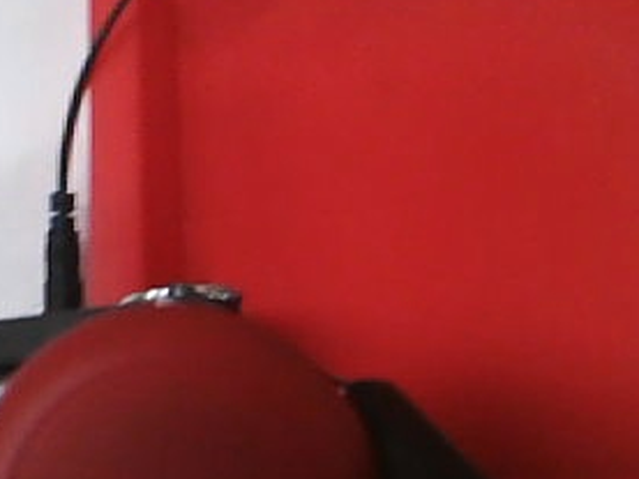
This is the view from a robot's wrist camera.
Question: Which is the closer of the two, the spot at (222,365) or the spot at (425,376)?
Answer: the spot at (222,365)

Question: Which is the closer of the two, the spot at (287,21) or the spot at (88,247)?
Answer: the spot at (88,247)

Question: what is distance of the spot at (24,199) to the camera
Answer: approximately 312 mm

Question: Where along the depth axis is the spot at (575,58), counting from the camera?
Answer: approximately 338 mm

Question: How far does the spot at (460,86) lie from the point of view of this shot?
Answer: approximately 332 mm

